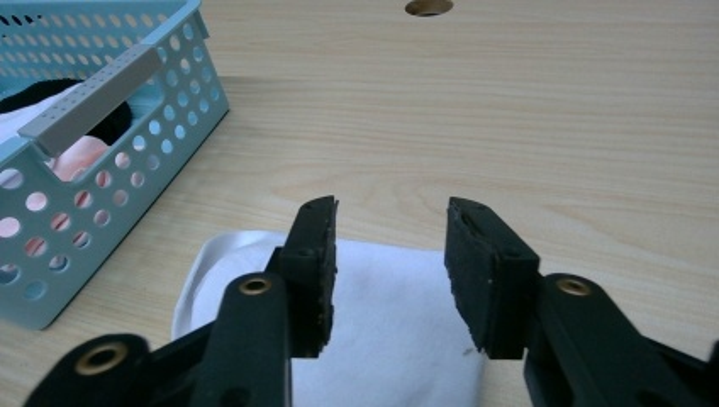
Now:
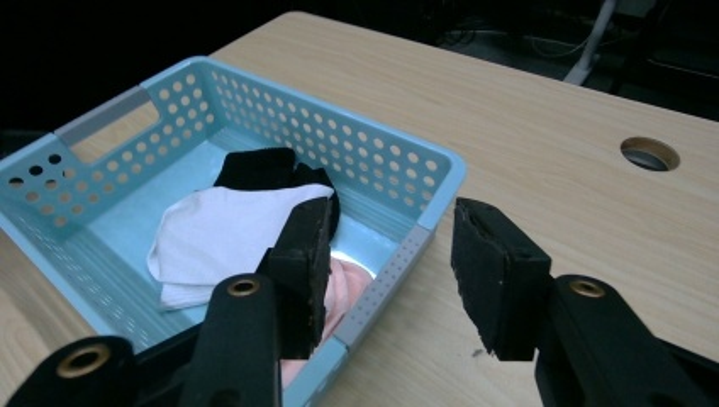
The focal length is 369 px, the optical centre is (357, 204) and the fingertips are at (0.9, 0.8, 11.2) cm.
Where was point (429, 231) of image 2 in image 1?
[151, 45]
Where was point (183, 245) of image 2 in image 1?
out of view
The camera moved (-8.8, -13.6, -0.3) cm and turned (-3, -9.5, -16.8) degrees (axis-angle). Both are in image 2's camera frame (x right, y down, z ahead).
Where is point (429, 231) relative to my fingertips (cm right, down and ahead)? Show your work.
In image 1: (151, 45)
Lens distortion: small
Corrected for the turn = (151, 45) rotated by (3, 9.5, 16.8) degrees = (274, -10)
Parallax in y = -10 - 231 = -241 px
Pixels from centre = -10 - 204 = -214 px
Depth = (focal length · move down - pixels from centre · move ahead) / parallax = (369 · (-13.6) - (-214) · (-0.3)) / (-241) = (-5018.4 - 64.2) / (-241) = -5082.6 / (-241) = 21.1 cm
Right of the camera = (x - centre x) · depth / focal length = (429 - 357) · 21.1 / 369 = 4.1 cm
Down from the camera = (y - centre y) · depth / focal length = (231 - 204) · 21.1 / 369 = 1.5 cm
Offset = (right, down, depth) - fingertips = (4.1, 1.5, 21.1) - (0.9, 0.8, 11.2) = (3.2, 0.7, 9.9) cm
Between the fingers? no
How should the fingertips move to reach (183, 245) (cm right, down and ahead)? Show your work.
In image 1: out of view, so can't triangulate
Estimated depth ≈ 28.0 cm
Right of the camera = (x - centre x) · depth / focal length = (183 - 357) · 28.0 / 369 = -13.2 cm
Down from the camera = (y - centre y) · depth / focal length = (245 - 204) · 28.0 / 369 = 3.1 cm
Offset = (right, down, depth) - fingertips = (-13.2, 3.1, 28.0) - (0.9, 0.8, 11.2) = (-14.1, 2.3, 16.8) cm
Between the fingers? no
